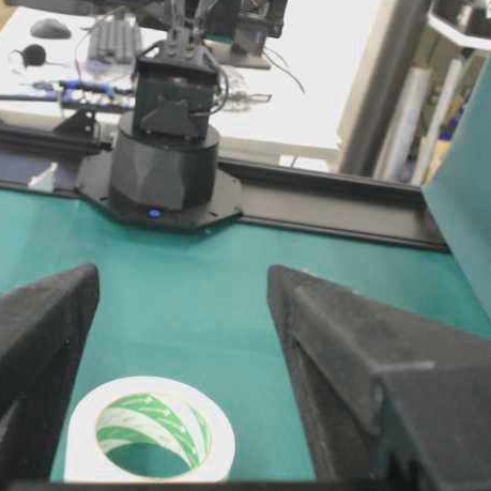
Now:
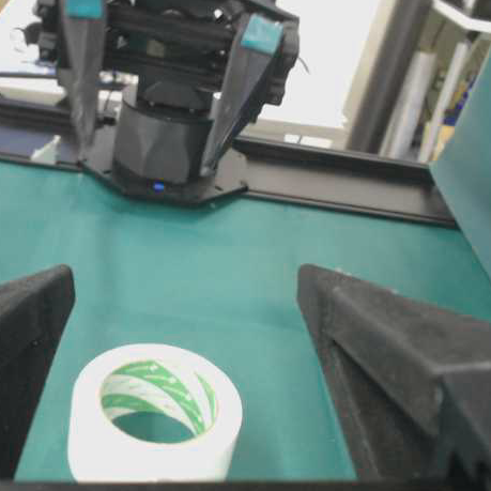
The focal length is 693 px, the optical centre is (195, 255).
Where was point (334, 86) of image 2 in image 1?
[330, 102]
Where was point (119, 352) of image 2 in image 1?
[114, 386]
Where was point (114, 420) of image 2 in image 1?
[109, 453]
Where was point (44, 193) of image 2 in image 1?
[41, 220]
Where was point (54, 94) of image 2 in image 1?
[51, 119]
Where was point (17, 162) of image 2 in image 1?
[16, 189]
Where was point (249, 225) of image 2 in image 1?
[244, 251]
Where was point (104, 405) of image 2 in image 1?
[99, 438]
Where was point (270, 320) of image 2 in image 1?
[263, 348]
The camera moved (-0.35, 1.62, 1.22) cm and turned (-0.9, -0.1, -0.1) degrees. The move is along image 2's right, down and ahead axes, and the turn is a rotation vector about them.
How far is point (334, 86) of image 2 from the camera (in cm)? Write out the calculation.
Same point in image 1: (330, 102)
Lens distortion: small
Corrected for the turn = (330, 102) rotated by (0.9, 0.1, 0.1) degrees = (332, 91)
Disparity in y = 91 - 86 = 5 px, too small to triangulate
Estimated depth ≈ 315.9 cm
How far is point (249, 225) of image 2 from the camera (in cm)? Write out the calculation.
Same point in image 1: (244, 251)
Lens distortion: small
Corrected for the turn = (244, 251) rotated by (0.9, 0.1, 0.1) degrees = (245, 240)
Disparity in y = 240 - 225 = 15 px
Pixels from centre = 240 - 255 = -15 px
Depth = (focal length * move down - pixels from centre * move ahead) / disparity = (693 * 1.62 - (-15) * 1.22) / 15 = (1122.66 - (-18.3)) / 15 = 1140.96 / 15 = 76.1 cm
